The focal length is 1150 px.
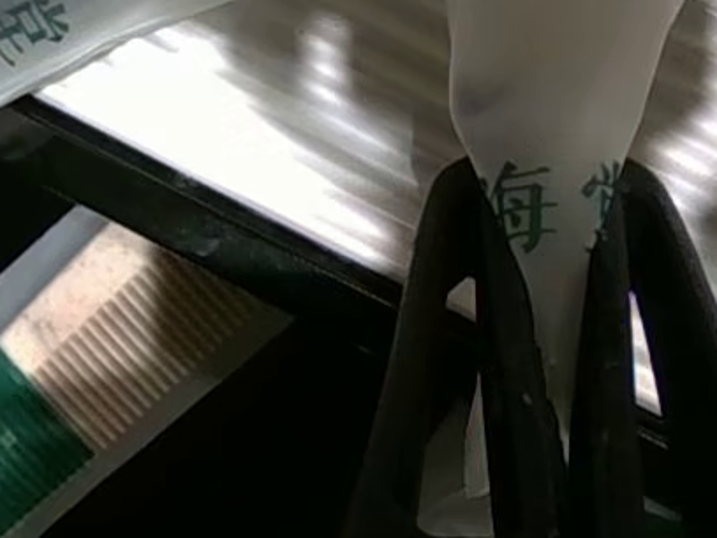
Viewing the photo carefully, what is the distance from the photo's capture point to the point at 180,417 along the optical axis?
20.3cm

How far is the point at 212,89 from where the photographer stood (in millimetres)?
144

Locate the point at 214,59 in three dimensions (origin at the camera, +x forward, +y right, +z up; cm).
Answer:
(14.3, -1.8, 2.6)

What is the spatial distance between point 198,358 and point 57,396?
0.03 m

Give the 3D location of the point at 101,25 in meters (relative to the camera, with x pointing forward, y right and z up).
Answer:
(0.132, -0.029, 0.028)

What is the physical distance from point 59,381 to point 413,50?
3.80 inches

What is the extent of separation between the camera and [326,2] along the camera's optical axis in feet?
0.46

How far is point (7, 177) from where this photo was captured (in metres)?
0.20

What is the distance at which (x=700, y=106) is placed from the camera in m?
0.14

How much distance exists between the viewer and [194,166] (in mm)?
145

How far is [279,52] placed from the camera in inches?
5.61

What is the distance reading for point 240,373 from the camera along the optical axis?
0.20 meters

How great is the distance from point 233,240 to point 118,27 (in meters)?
0.03

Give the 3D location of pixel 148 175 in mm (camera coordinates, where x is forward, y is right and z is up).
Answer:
(145, -26, 12)

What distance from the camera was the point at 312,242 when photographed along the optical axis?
0.476ft
